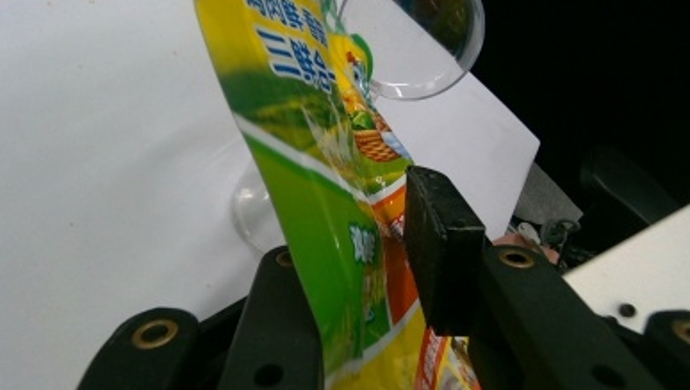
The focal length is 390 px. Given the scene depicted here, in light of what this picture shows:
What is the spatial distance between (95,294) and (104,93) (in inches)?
5.58

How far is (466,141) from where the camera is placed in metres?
0.437

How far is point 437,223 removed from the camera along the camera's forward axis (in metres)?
0.078

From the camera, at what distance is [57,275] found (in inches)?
8.41

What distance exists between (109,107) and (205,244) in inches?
4.68

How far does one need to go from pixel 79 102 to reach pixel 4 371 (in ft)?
0.547

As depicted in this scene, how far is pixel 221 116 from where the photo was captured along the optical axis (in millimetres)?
307

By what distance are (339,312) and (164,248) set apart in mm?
211

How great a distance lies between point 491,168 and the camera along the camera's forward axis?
438 mm

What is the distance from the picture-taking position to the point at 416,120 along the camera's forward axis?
0.413 meters

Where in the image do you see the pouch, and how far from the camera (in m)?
(320, 195), 0.072 m

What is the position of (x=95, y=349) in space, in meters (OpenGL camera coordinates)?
(-0.136, -0.084, -0.208)

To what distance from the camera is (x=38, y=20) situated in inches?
10.63

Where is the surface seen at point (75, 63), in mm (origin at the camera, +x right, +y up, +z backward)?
(-190, 93, -269)

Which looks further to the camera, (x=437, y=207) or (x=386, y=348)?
(x=386, y=348)

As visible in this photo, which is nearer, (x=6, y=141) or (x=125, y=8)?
(x=6, y=141)

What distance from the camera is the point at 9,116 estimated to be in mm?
236

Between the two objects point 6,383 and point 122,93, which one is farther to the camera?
point 122,93
